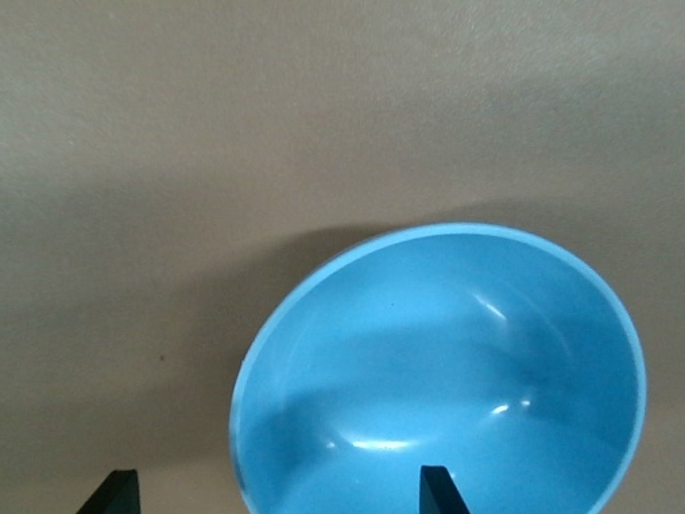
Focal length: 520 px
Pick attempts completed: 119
Let me know the depth of the spot at column 483, row 476. Report lengths in centimeters. A rough figure will do. Tell me briefly. Estimated at 21cm.
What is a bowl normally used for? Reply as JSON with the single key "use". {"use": "holding food"}
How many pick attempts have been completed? 119 pick attempts have been completed.
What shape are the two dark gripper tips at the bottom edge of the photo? Tapered, with slanted sides
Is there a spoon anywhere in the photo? No, there is no spoon in view.
